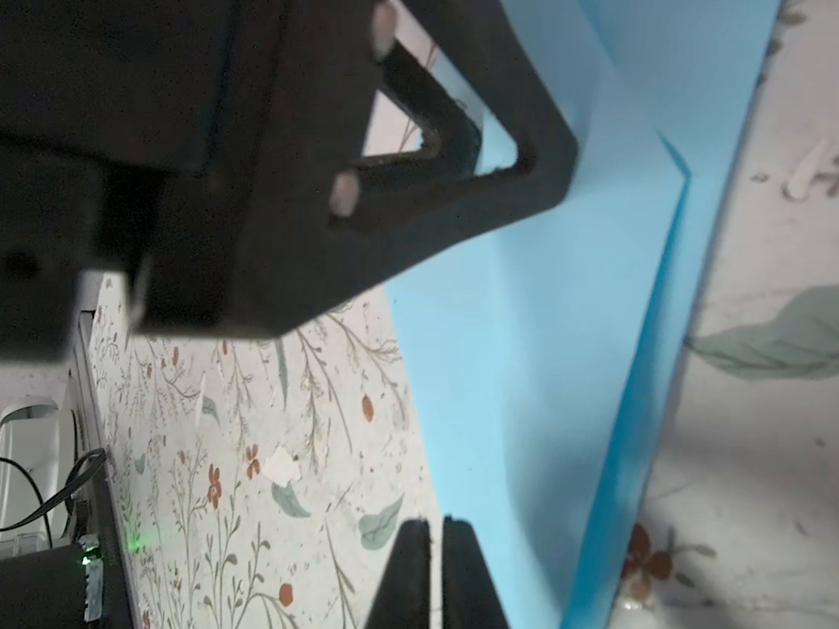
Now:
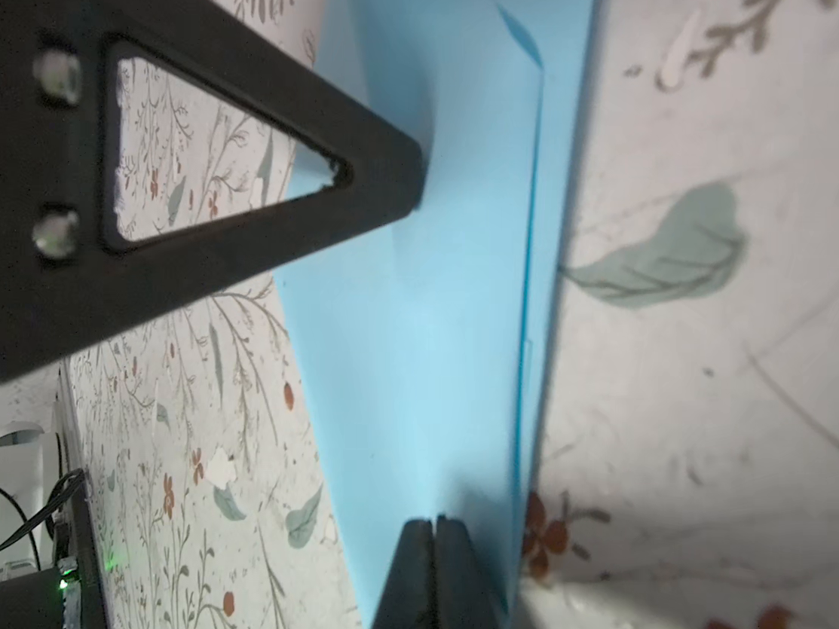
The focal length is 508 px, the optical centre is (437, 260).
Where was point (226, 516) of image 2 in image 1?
[286, 512]
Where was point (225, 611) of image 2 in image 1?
[280, 601]
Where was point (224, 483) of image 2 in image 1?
[285, 481]
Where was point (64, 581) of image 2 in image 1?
[87, 558]
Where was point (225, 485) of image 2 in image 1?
[285, 483]
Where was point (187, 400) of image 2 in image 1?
[242, 397]
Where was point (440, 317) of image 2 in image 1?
[548, 360]
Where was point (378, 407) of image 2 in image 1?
[472, 431]
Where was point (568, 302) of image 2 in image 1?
[687, 365]
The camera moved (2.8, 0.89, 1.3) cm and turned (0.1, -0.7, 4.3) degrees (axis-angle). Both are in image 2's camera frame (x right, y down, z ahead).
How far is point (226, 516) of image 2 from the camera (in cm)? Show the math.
In image 1: (286, 512)
Lens distortion: small, but non-square pixels can throw off triangulation
Depth by eye ≈ 18.7 cm
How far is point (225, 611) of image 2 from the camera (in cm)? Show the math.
In image 1: (280, 601)
Lens distortion: small, but non-square pixels can throw off triangulation
Depth by eye ≈ 18.1 cm
